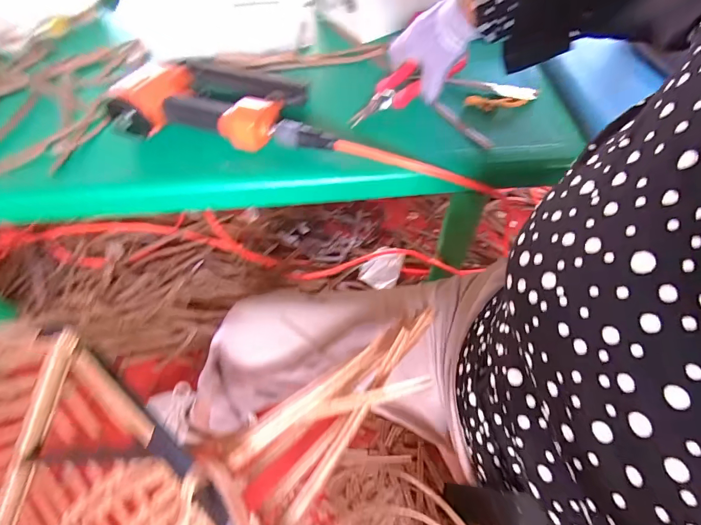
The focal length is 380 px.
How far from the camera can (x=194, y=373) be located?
0.784 metres

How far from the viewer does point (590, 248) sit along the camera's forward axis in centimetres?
18.4

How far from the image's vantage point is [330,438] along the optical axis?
340mm

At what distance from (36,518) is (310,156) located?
555 millimetres

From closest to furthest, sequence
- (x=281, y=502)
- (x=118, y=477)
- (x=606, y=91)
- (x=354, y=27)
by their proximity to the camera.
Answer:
(x=281, y=502) → (x=118, y=477) → (x=606, y=91) → (x=354, y=27)

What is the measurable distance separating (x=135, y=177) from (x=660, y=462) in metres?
0.527

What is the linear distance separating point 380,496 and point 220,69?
0.728m

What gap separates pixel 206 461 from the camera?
0.329 m

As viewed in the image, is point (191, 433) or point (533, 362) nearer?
point (533, 362)

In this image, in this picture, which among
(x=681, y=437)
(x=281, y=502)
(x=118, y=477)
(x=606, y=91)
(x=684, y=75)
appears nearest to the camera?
(x=681, y=437)

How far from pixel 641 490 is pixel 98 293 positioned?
101.0 cm

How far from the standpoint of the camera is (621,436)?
0.161m

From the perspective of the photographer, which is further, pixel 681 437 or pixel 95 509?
pixel 95 509

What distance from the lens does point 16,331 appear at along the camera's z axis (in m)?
0.373

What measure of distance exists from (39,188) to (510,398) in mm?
552

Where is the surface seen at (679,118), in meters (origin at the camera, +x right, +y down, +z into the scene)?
(0.144, -0.063, 0.165)

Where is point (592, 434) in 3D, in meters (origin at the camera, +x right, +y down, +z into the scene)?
(0.110, 0.078, 0.171)

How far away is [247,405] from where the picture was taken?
1.643 ft

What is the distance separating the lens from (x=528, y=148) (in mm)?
465

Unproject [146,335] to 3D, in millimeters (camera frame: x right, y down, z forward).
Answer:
(-452, 163, 837)

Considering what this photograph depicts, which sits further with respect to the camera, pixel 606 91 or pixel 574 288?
pixel 606 91

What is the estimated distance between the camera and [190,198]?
1.508 feet

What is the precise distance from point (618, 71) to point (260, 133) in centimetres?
46.8
